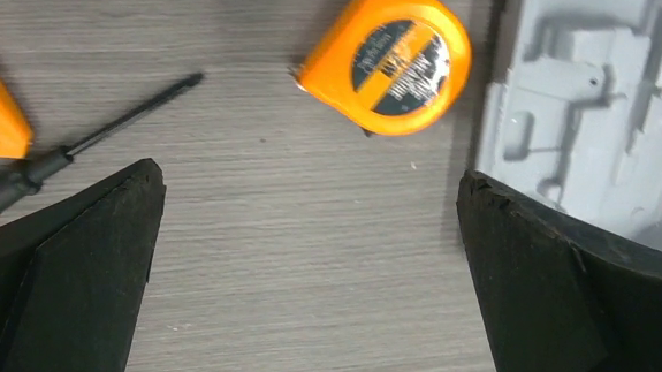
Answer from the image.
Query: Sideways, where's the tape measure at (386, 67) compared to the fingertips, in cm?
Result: 3.0 cm to the right.
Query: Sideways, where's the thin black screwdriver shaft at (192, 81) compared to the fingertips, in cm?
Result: 5.0 cm to the left.
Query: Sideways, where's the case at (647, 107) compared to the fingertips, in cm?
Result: 15.9 cm to the right.
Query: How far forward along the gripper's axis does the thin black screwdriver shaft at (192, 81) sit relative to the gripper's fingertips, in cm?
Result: 6.5 cm.
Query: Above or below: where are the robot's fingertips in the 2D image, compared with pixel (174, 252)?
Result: Above.
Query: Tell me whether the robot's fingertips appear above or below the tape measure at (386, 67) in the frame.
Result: Below.
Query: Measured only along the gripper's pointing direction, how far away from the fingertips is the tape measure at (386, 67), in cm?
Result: 6.1 cm.
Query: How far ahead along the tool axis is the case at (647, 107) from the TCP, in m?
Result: 0.073 m.
